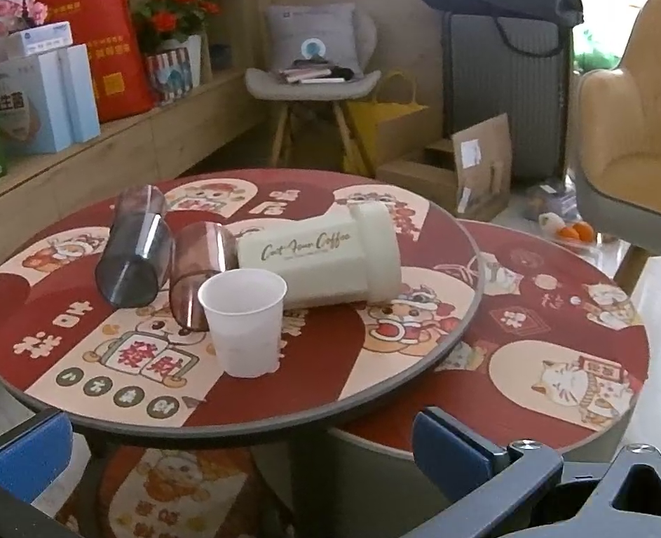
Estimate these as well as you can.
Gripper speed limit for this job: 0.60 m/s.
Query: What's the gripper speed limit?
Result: The gripper speed limit is 0.60 m/s.
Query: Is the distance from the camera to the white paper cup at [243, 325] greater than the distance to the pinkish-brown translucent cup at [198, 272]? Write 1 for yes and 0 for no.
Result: 0
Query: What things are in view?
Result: Several cups and a cream tumbler sit on a red patterned round table, with a lower round surface, chairs, a cushion, boxes, a suitcase, bags and red flowers around it.
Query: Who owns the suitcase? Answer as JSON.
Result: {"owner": null, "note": "can't tell from the photo"}
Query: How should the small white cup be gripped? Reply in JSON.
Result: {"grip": "close gently around the sides", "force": "low", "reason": "thin walls may crush"}
